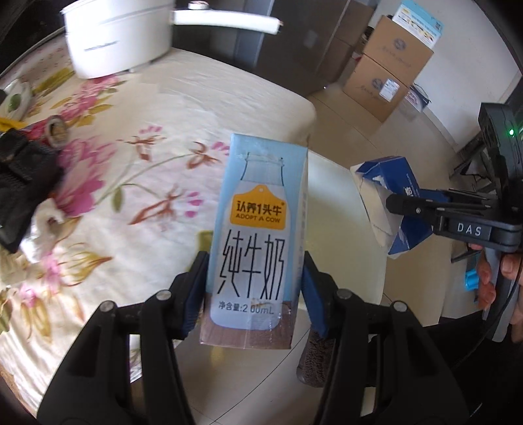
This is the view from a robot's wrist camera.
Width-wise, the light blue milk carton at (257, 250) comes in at 4.6 centimetres.
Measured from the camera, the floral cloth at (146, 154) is 18.1 centimetres away.
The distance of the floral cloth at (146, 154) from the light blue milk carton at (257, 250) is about 15.9 centimetres.
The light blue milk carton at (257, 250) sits 9.4 centimetres from the camera.
